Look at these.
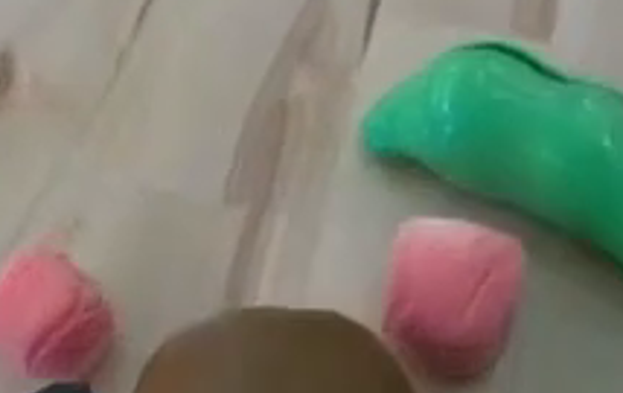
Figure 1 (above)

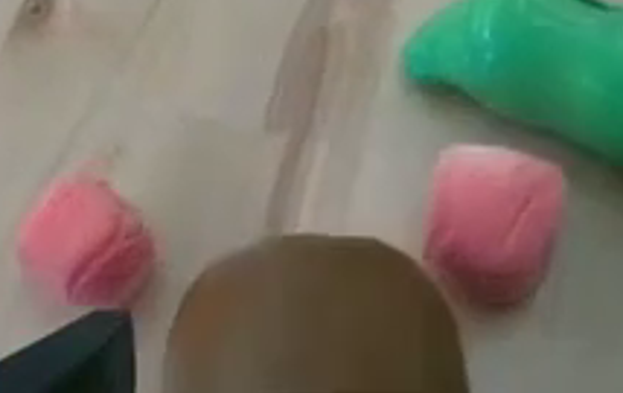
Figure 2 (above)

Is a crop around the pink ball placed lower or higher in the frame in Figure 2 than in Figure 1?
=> Higher.
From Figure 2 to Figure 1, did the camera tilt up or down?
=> Up.
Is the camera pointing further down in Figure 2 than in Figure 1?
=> Yes.
